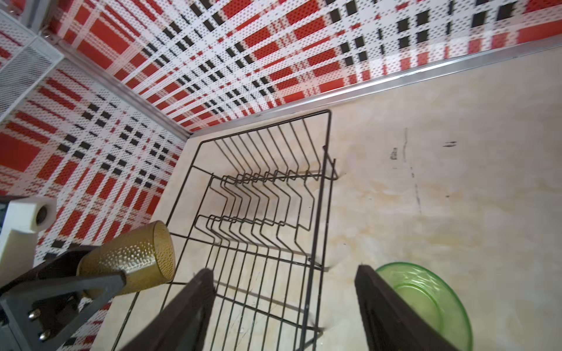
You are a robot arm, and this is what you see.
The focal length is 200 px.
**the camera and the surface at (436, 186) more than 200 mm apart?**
yes

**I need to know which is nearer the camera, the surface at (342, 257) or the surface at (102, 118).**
That would be the surface at (342, 257).

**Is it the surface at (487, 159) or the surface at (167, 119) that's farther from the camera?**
The surface at (167, 119), I'd say.

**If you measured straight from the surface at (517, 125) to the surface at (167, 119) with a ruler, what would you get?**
Straight line: 947 mm.

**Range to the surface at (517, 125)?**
269 mm from the camera.

